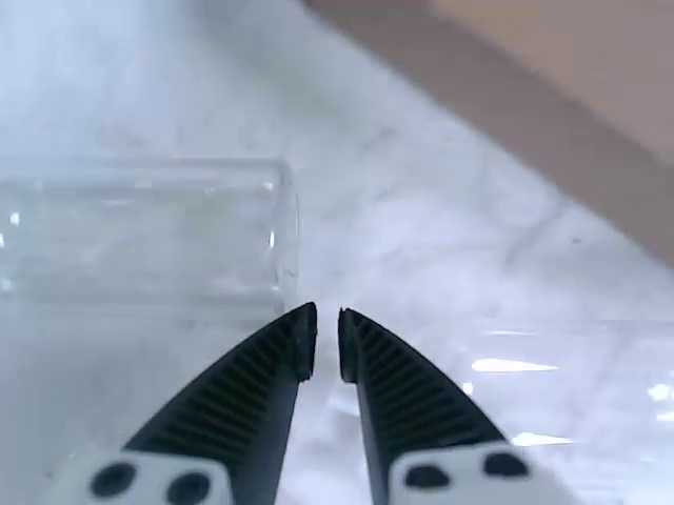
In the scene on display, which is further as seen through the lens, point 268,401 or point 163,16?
point 163,16

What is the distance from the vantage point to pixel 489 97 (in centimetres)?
14.3

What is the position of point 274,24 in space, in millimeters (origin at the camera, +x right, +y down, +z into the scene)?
(-21, -68, 141)

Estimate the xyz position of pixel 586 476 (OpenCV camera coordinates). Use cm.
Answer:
(7.7, 7.1, 15.2)

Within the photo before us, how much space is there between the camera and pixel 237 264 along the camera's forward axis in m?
0.147

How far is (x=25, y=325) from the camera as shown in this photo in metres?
0.147

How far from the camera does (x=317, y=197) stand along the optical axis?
14.6 centimetres

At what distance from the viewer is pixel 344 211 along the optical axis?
0.146 meters

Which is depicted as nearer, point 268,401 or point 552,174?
point 268,401

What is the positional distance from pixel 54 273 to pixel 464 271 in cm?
12.7

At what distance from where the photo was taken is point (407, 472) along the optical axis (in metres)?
0.076

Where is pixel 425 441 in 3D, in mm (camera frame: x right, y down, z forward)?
(15, 34, 87)

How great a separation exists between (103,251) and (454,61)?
12.1 centimetres

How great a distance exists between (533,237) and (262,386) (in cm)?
9.4

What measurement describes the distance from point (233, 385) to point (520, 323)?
9.2 centimetres

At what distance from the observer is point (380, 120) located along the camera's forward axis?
0.472 ft

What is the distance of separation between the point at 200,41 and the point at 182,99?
18mm

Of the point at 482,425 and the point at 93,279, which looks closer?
the point at 482,425

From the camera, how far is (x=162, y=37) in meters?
0.141

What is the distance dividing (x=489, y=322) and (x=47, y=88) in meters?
0.151

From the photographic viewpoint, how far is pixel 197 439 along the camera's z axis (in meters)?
0.088
